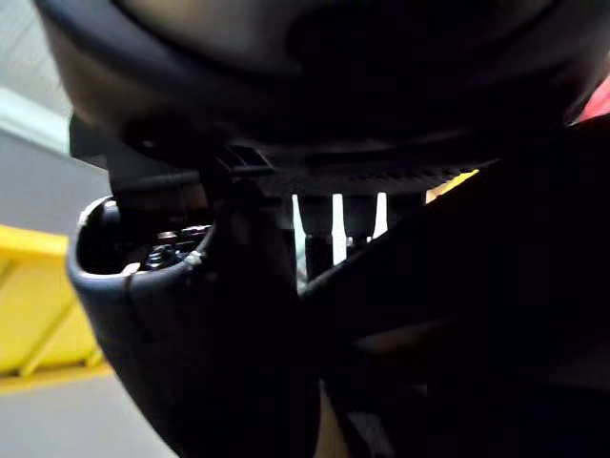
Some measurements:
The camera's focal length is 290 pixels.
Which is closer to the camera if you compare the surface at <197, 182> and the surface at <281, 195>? surface at <197, 182>
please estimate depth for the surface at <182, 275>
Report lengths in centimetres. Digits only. 5.5
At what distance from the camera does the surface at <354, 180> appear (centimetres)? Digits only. 8.5
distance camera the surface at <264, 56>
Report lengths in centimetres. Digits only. 4.8
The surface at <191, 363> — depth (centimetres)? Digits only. 5.8
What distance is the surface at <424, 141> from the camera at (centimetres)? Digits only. 6.2
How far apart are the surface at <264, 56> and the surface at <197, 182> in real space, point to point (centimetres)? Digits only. 3.4
